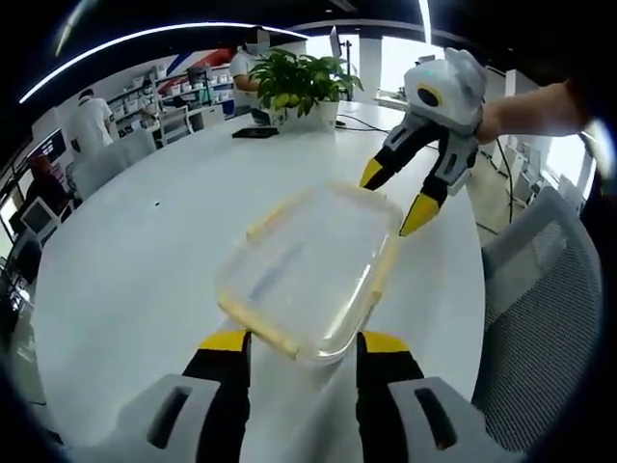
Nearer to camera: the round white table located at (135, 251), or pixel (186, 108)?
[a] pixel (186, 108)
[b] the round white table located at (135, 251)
b
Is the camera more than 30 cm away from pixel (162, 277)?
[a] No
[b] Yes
a
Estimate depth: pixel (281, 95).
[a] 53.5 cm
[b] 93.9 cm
a
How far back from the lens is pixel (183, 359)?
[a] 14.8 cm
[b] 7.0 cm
a
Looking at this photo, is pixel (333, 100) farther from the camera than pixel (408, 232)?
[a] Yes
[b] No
a
